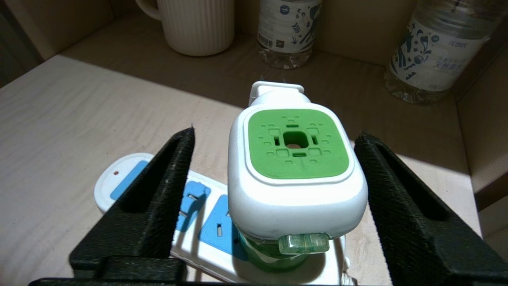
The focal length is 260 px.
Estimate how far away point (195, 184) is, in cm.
17.3
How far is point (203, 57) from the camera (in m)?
0.33
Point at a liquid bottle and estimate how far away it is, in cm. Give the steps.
Pixel: (452, 25)
Opposite edges: (410, 19), (469, 61)
Size in the image = sqrt((469 - 410)^2 + (61 - 19)^2) = 72 px
True size ≈ 6.6 cm
Distance = focal length * true size / size in the image = 260 * 6.6 / 72 = 23.8 cm
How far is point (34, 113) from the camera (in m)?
0.25
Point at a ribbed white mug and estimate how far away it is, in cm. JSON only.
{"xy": [198, 20], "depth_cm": 28.9}
